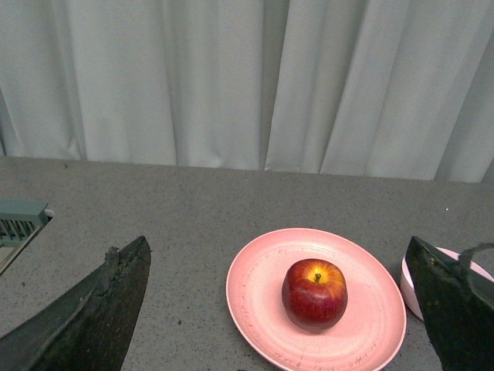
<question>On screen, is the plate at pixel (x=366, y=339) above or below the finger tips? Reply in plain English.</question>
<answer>In the photo, the plate at pixel (x=366, y=339) is below the finger tips.</answer>
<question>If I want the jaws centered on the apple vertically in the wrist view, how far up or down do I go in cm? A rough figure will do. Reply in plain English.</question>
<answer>In the tool frame, the up-or-down offset from the tool line to the apple is 20 cm down.</answer>
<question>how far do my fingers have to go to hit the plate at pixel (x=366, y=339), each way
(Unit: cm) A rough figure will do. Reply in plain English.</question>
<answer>The move that takes the tool tip to the plate at pixel (x=366, y=339), in its own frame, is 14 cm right, 27 cm down and 15 cm forward.</answer>
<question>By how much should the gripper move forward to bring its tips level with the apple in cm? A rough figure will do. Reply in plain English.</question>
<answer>Measured along the approach axis, the fingertips are short of the apple by 15 cm.</answer>
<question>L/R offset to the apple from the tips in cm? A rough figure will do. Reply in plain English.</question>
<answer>Seen from the wrist camera, the apple is offset from the fingertips by 6 cm right.</answer>
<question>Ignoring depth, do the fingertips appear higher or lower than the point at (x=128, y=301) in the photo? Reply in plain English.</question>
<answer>In the photo, the fingertips appear higher than the point at (x=128, y=301).</answer>
